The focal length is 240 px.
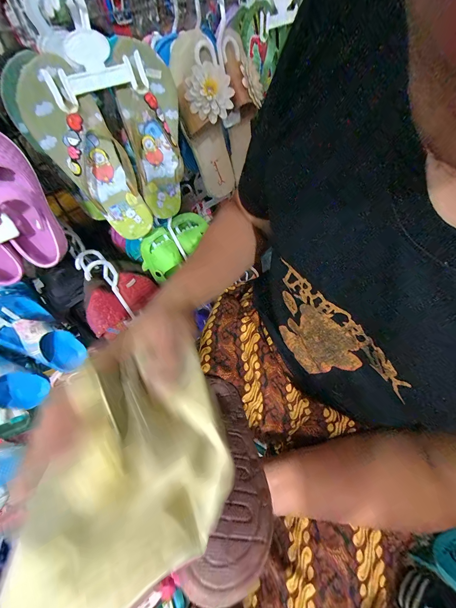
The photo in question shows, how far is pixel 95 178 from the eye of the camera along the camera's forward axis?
32.7 centimetres

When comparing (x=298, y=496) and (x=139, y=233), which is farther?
(x=139, y=233)

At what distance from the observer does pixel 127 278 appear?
0.440 meters

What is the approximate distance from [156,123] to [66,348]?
0.422 metres

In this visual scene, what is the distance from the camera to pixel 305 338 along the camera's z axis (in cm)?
28.0

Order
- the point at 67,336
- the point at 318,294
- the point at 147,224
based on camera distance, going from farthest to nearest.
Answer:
1. the point at 67,336
2. the point at 147,224
3. the point at 318,294

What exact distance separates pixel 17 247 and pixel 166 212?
0.211m

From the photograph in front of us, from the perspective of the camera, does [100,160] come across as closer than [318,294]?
No

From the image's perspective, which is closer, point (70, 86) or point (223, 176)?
point (70, 86)

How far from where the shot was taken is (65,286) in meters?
0.455

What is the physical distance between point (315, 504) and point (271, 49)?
0.739 m

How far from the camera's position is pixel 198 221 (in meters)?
0.481

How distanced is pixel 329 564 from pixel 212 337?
0.323 metres

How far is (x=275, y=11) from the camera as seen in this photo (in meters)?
0.431

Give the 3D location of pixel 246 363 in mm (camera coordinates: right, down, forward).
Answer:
(29, 90, 367)

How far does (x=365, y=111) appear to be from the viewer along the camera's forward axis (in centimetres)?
26.4

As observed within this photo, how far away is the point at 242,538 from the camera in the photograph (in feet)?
0.611

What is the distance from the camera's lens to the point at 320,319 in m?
0.246

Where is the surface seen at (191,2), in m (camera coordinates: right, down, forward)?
(-0.063, -0.525, 0.420)

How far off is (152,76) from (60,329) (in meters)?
0.426

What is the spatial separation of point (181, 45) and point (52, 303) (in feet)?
1.558

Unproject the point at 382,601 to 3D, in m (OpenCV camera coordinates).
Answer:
(0.183, 0.353, 0.286)

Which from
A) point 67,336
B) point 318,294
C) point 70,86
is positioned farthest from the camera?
point 67,336
